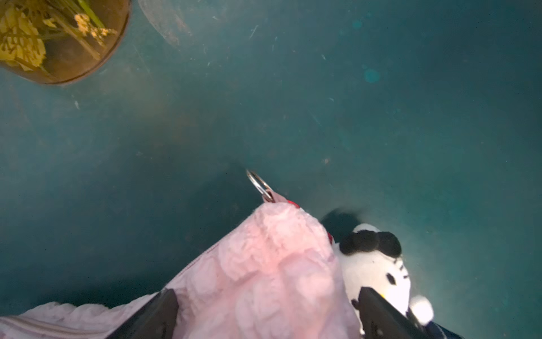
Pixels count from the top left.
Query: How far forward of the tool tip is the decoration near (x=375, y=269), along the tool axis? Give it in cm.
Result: ~1.9 cm
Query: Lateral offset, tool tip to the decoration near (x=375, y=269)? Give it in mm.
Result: 66 mm right
